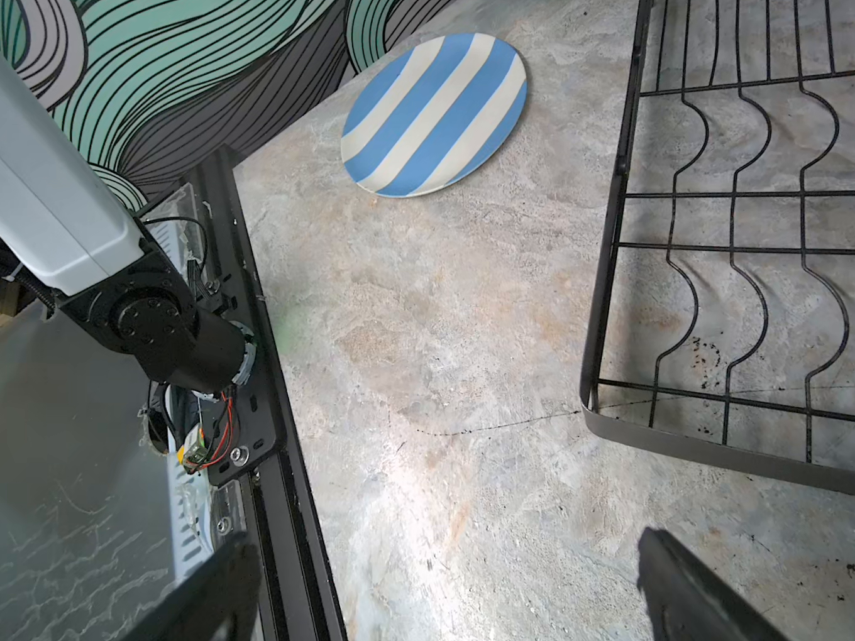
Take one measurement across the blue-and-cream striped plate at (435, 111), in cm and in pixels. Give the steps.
Real size ≈ 20.4 cm
Edges: (348, 172), (519, 58)
Apparent size = sqrt((519 - 348)^2 + (172 - 58)^2) = 206 px
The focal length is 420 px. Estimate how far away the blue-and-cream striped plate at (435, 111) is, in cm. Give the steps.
Distance = focal length * real size / apparent size = 420 * 20.4 / 206 = 41.6 cm
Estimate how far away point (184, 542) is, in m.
0.35
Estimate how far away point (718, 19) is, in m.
0.35
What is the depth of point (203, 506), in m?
0.35
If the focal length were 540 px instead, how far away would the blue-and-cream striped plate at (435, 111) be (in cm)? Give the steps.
Distance = focal length * real size / apparent size = 540 * 20.4 / 206 = 53.5 cm
